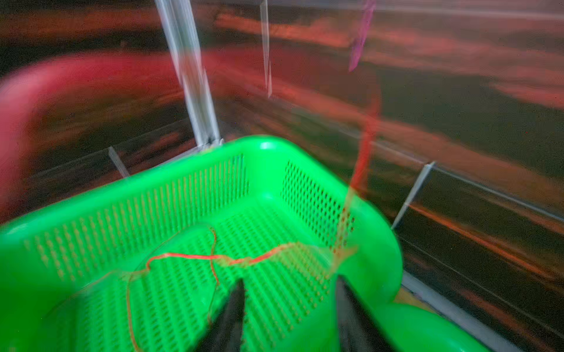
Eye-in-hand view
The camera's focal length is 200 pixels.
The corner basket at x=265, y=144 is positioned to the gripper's left.
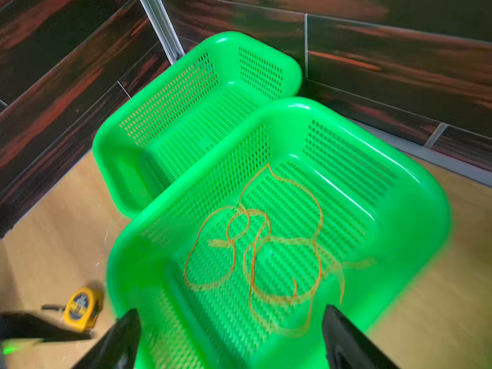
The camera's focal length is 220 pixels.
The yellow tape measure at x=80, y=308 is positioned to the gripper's left.
